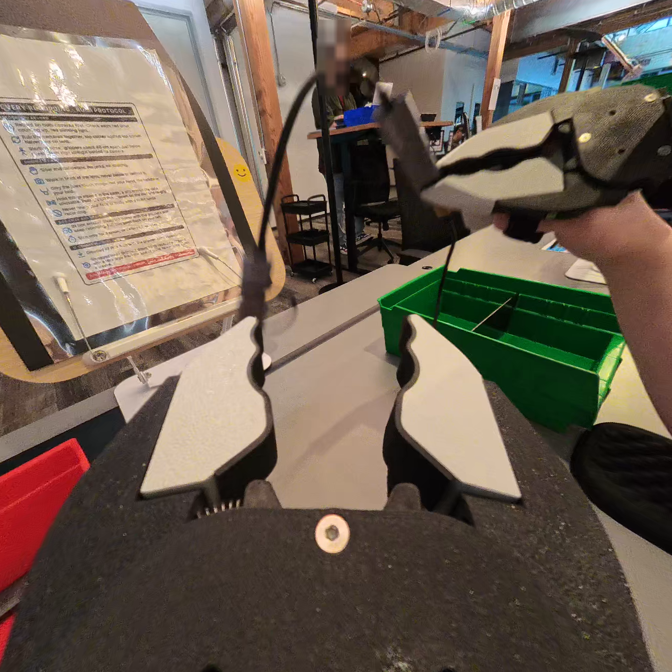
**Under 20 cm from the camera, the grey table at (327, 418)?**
no

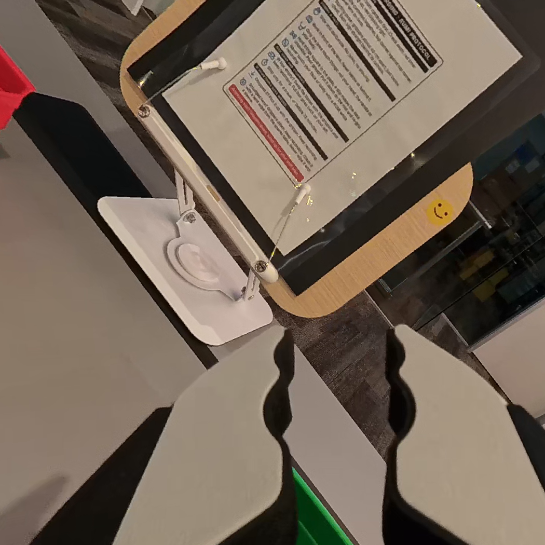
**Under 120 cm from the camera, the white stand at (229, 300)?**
yes

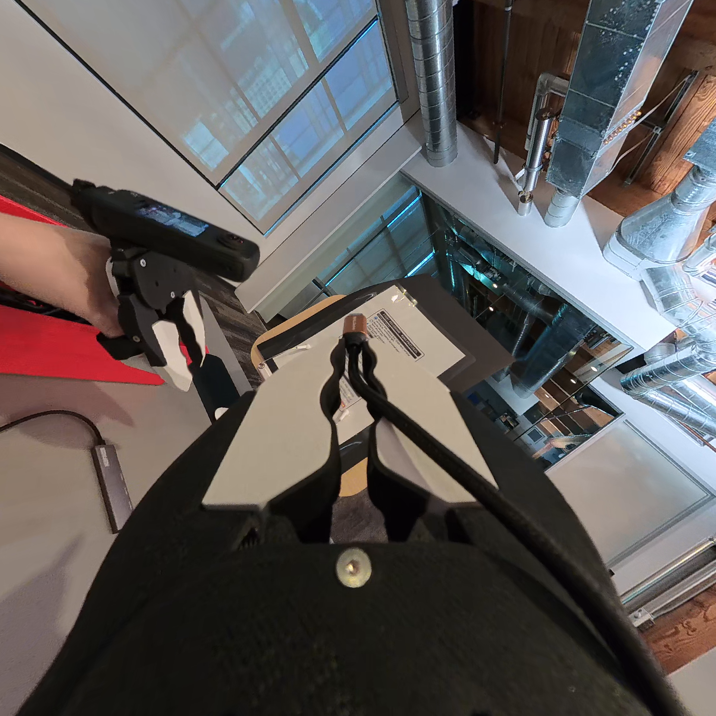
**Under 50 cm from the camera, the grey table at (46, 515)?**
yes

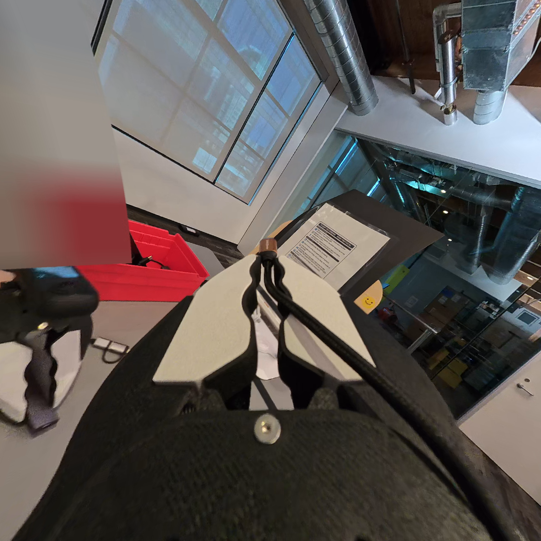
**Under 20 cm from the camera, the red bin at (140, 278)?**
no

